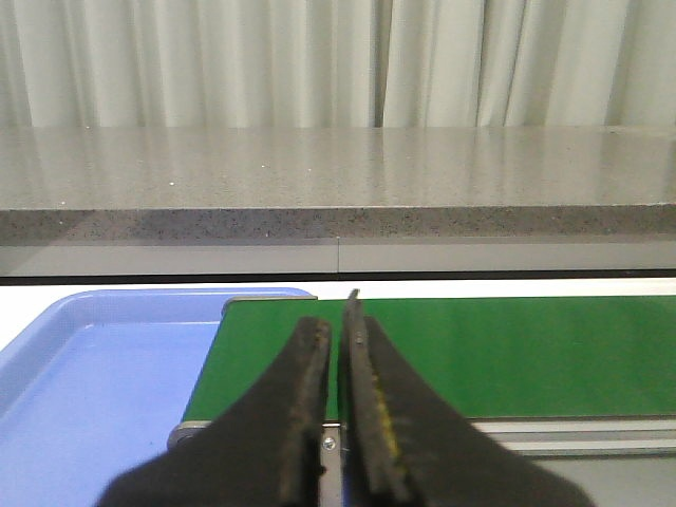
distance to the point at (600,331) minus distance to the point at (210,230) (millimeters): -217
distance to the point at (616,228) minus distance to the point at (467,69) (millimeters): -409
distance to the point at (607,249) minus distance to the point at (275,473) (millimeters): 556
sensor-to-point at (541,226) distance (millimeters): 600
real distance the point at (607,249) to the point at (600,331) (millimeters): 265
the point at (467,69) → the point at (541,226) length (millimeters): 514
